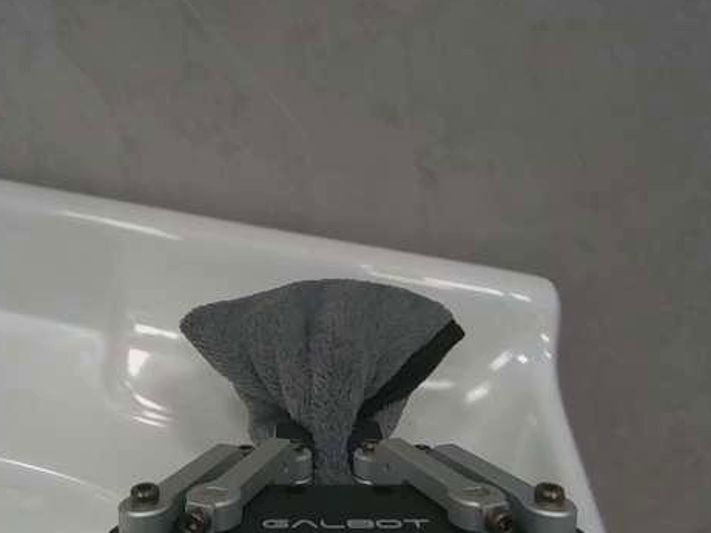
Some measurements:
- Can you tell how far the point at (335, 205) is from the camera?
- 12.5 inches.
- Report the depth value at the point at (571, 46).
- 10.9 inches.
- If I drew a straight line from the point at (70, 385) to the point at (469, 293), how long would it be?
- 8.1 inches.
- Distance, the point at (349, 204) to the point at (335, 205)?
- 0.3 inches.
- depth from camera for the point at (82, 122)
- 11.6 inches.
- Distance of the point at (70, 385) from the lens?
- 11.3 inches.
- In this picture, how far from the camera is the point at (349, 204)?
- 12.4 inches.
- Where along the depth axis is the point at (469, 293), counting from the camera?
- 12.2 inches.
